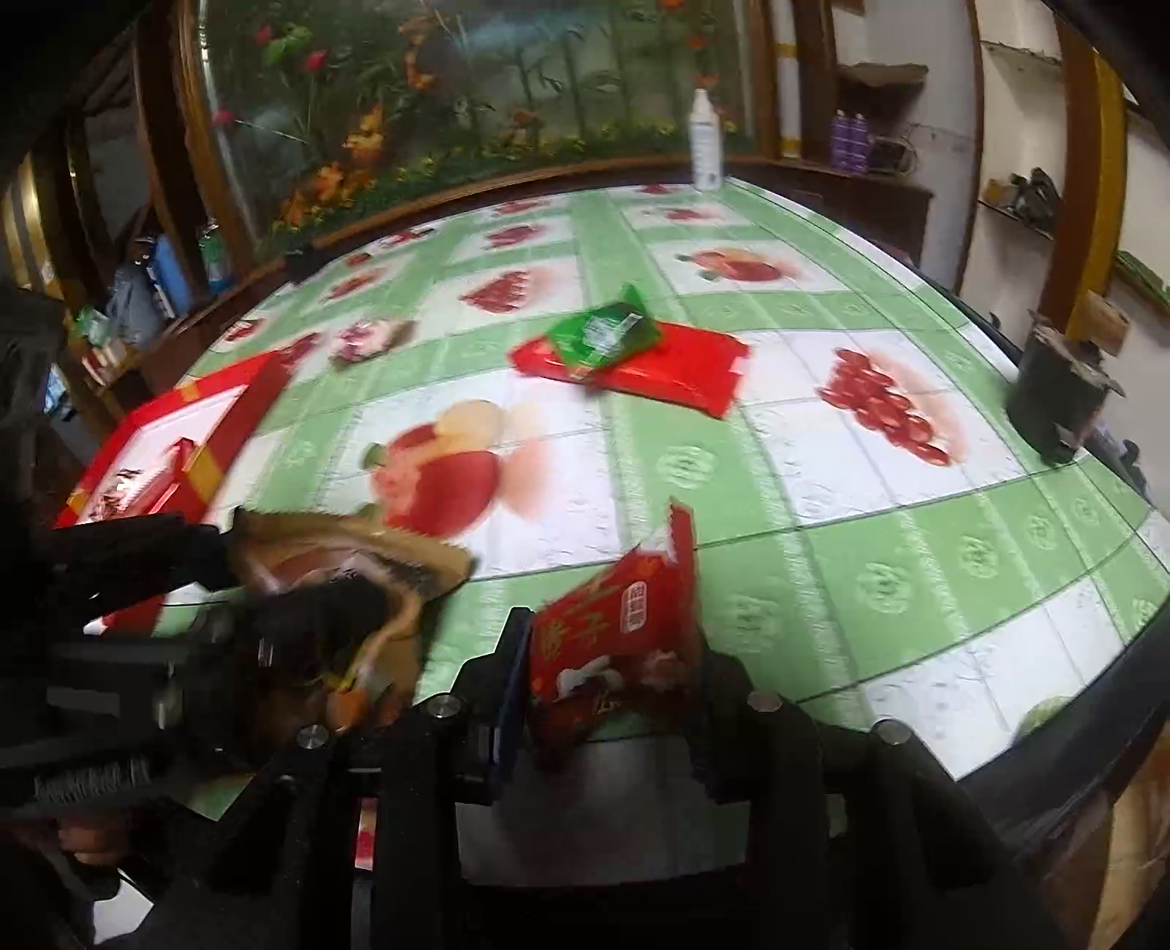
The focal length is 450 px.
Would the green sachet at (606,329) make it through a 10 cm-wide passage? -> yes
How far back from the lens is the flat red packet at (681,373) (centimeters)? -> Maybe 19.2 cm.
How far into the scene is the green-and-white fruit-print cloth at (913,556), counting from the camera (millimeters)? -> About 130 mm from the camera.
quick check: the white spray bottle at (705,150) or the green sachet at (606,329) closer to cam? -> The green sachet, it seems.
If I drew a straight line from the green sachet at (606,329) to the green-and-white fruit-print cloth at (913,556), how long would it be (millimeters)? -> 157 mm or so.
